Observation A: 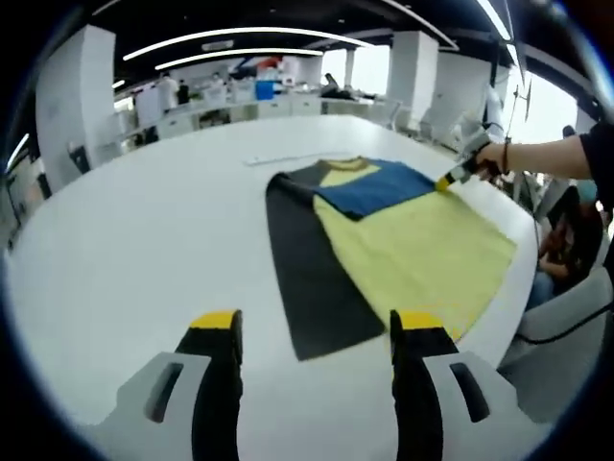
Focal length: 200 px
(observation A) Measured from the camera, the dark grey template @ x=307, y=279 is 22.2 cm away.
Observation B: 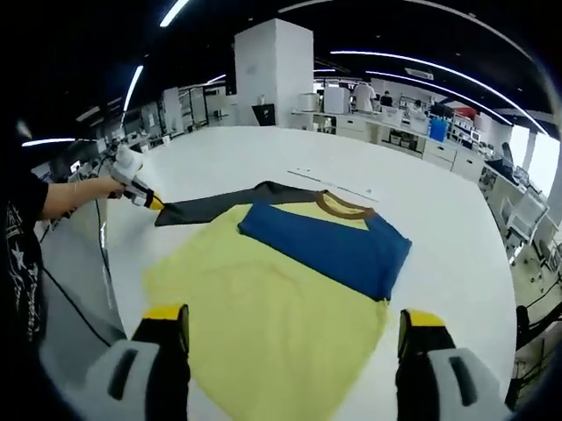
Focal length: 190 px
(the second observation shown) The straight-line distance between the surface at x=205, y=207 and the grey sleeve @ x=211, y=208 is 2.1 cm.
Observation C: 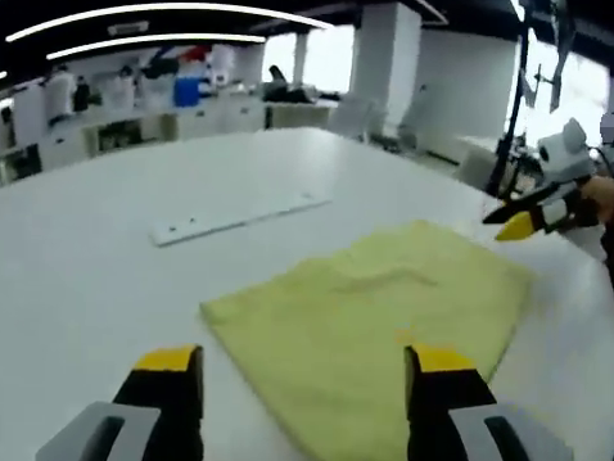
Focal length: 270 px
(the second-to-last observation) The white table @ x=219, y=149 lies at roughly 83.5 cm from the camera.
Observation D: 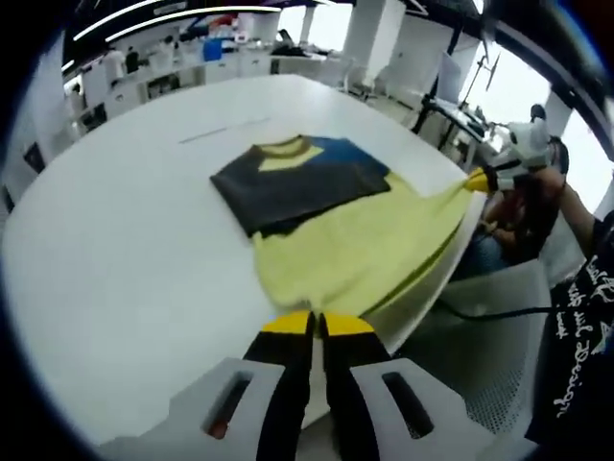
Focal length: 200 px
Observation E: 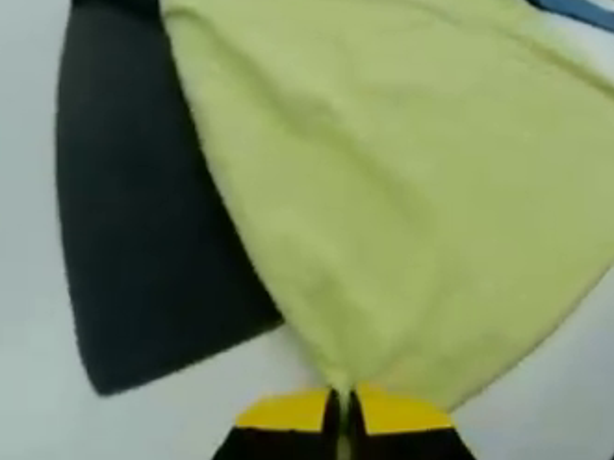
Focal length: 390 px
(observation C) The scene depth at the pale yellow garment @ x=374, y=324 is 22.7 cm.
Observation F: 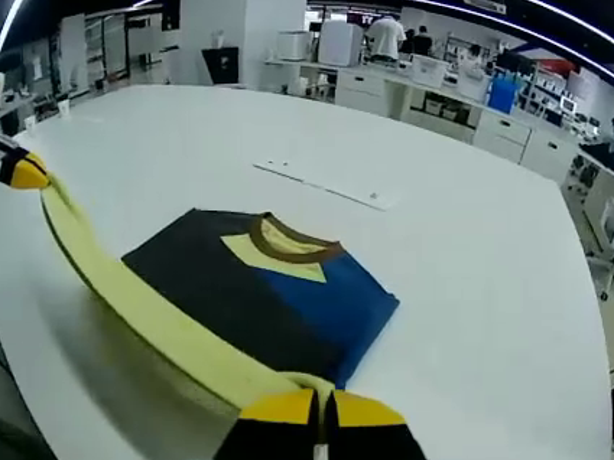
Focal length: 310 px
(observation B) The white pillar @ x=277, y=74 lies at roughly 176.2 cm from the camera.
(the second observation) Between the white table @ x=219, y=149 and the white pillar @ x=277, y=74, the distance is 176.9 cm.
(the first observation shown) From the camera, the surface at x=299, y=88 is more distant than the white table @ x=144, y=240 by 391.6 cm.
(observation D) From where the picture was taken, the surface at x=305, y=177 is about 35.7 cm away.
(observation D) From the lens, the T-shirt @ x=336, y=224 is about 30.0 cm away.
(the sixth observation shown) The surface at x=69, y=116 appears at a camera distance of 112.2 cm.
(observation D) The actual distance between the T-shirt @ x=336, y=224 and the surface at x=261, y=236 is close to 10.8 cm.
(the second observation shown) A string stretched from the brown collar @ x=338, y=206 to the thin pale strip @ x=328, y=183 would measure 11.9 cm.
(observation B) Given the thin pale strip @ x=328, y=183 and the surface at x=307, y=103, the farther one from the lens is the surface at x=307, y=103.
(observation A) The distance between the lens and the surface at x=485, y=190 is 47.5 cm.
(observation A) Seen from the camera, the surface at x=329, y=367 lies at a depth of 14.9 cm.
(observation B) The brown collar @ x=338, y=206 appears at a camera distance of 39.9 cm.
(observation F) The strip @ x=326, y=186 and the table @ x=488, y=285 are 33.4 cm apart.
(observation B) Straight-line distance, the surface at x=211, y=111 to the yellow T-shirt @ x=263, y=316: 639.0 cm.
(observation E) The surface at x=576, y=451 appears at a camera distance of 11.3 cm.
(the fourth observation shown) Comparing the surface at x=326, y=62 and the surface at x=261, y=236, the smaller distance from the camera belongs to the surface at x=261, y=236.
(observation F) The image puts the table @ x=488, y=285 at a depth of 38.0 cm.
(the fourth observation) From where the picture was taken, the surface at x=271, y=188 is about 32.1 cm away.
